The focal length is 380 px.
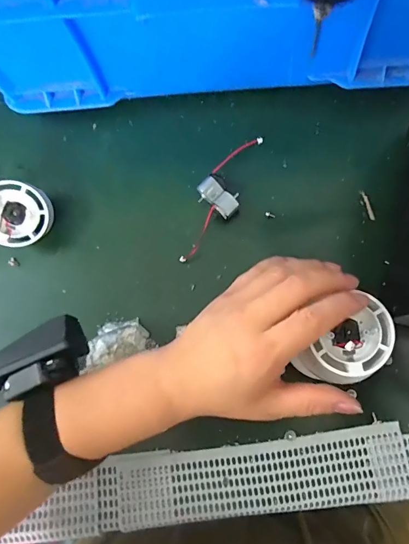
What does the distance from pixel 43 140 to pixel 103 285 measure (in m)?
0.16

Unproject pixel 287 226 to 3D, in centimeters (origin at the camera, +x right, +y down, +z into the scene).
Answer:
(7.6, -4.1, 34.1)

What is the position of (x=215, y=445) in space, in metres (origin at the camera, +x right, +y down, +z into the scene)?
(0.010, 0.139, 0.303)

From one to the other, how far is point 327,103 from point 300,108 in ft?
0.08

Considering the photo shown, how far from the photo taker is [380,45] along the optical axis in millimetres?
295

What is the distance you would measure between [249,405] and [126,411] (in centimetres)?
7.5

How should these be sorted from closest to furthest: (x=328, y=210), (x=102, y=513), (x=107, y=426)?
(x=107, y=426) < (x=102, y=513) < (x=328, y=210)

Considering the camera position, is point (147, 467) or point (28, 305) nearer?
point (147, 467)

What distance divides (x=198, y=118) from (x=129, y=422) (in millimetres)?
276

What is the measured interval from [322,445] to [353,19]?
0.32 meters

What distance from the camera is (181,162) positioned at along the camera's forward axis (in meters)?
0.36

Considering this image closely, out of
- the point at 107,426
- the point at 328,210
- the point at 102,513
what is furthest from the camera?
the point at 328,210

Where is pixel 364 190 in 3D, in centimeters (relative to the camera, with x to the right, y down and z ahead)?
(14.6, -7.4, 33.6)

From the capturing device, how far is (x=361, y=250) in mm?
328

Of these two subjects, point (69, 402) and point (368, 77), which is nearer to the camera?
point (69, 402)

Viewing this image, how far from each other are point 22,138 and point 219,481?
361 millimetres

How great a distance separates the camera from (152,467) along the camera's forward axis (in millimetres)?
305

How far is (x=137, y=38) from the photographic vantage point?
30.0cm

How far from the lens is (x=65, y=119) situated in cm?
38.1

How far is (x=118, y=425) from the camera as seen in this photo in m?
0.24

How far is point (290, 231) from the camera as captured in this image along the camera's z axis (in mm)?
340

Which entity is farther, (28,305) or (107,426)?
(28,305)

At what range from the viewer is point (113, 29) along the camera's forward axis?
0.955 feet
